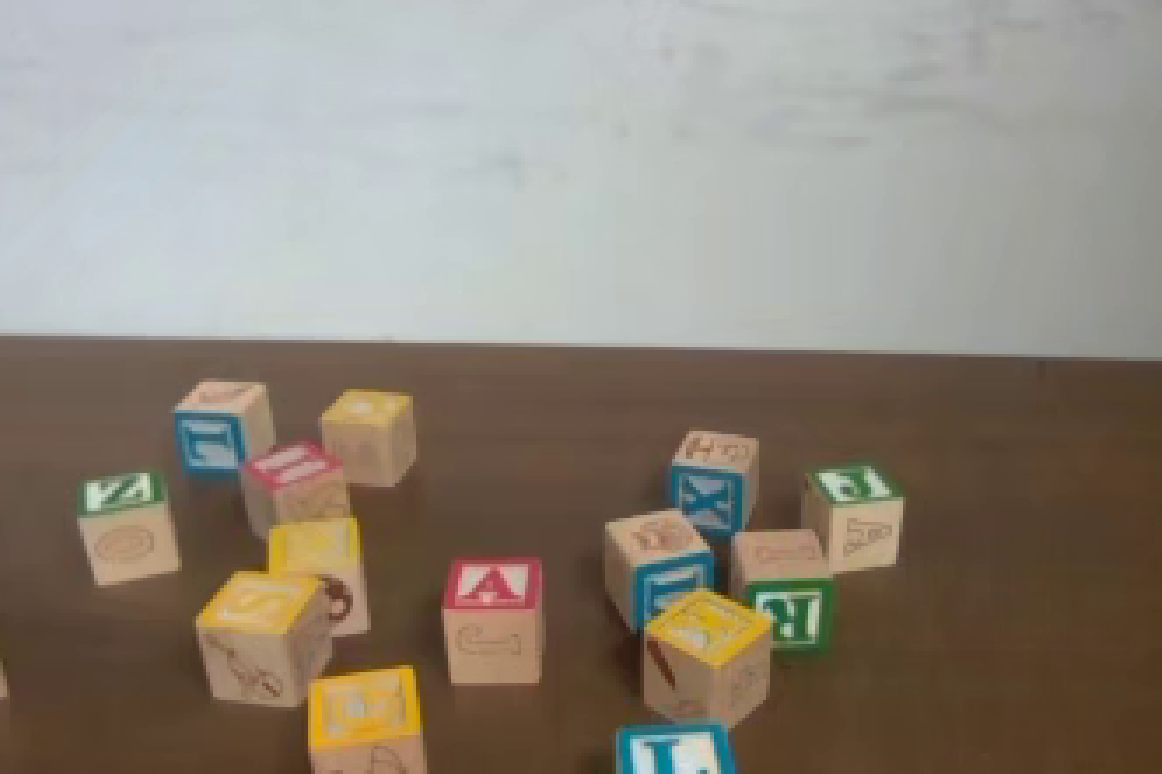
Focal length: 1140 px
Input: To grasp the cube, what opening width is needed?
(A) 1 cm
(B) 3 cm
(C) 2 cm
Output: B
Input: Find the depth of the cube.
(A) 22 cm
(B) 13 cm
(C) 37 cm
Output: C
